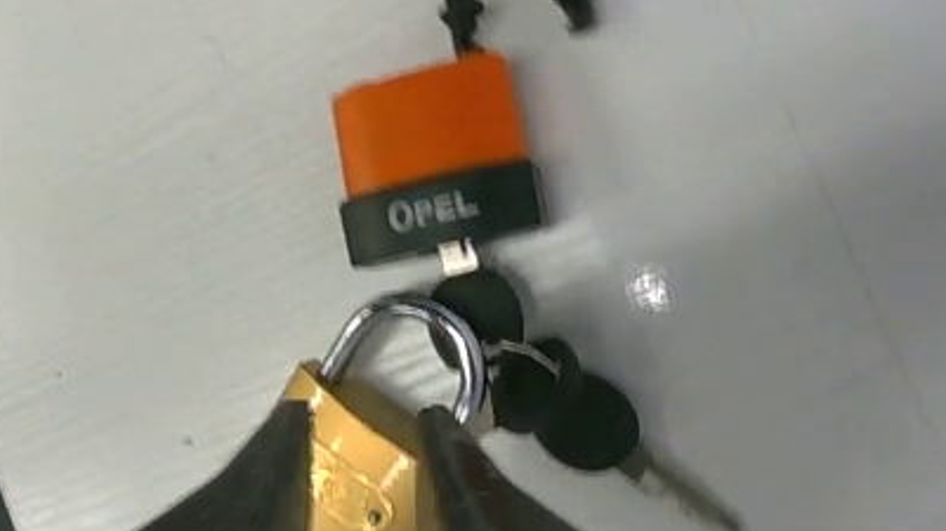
**Question:** If this shot were displayed unmirrored, unlike a selfie preview, is the key at pixel (x=593, y=435) on the right or left of the padlock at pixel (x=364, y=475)?
**Answer:** Right.

**Question:** If the gripper were directly over the key at pixel (x=593, y=435) but should be over the padlock, which way should it shift to correct the error, right or left?
**Answer:** Left.

